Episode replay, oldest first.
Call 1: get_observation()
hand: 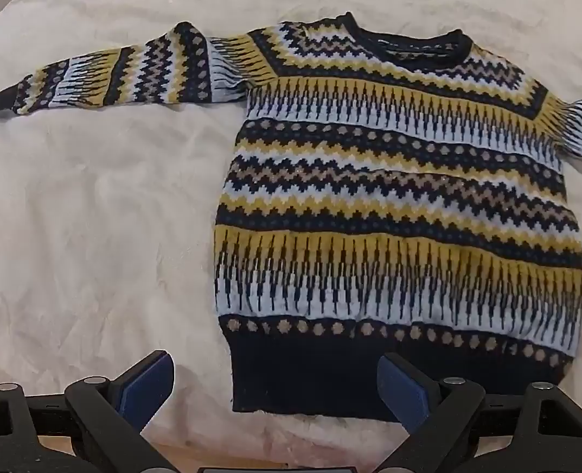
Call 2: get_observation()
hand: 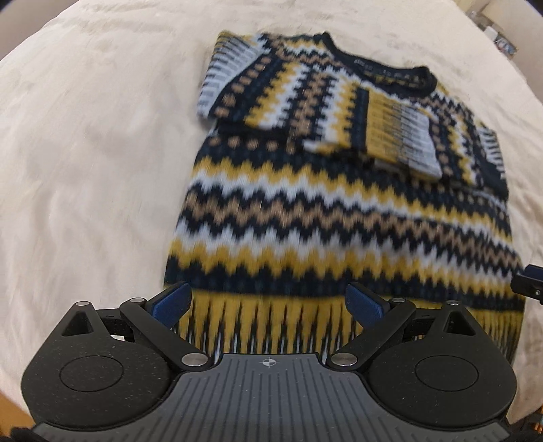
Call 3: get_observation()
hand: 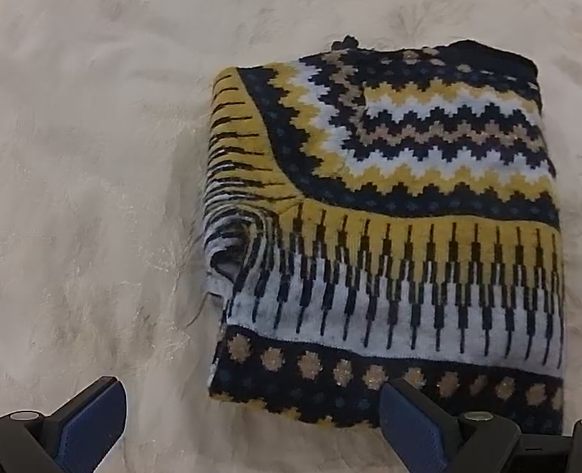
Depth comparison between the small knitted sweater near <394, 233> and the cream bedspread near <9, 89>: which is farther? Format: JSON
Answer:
{"value": "cream bedspread"}
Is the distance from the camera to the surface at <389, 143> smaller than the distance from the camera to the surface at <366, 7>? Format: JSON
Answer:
{"value": true}
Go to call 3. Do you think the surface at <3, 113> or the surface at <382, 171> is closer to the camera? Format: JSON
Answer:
{"value": "surface at <382, 171>"}
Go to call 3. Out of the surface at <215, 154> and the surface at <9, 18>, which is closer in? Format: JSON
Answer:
{"value": "surface at <215, 154>"}
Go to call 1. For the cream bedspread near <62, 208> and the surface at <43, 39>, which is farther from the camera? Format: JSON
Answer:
{"value": "surface at <43, 39>"}
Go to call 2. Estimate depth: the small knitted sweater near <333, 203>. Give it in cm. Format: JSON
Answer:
{"value_cm": 19.7}
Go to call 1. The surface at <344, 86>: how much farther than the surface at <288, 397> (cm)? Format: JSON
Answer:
{"value_cm": 15.0}
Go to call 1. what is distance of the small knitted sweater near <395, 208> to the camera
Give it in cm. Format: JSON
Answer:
{"value_cm": 39.2}
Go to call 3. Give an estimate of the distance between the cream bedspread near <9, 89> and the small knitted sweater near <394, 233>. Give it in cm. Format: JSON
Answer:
{"value_cm": 30.0}
